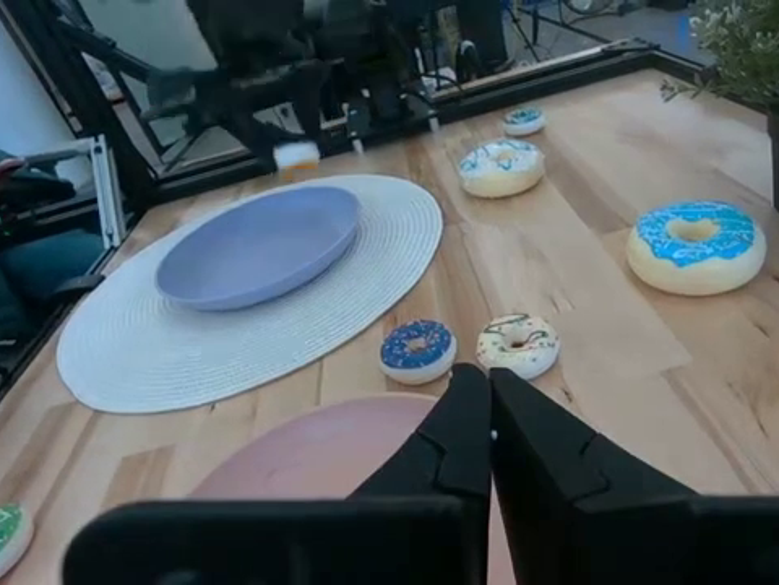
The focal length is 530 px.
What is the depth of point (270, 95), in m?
0.45
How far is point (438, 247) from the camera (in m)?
0.45
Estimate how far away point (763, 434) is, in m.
0.24
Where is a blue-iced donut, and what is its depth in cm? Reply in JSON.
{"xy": [419, 348], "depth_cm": 32.6}
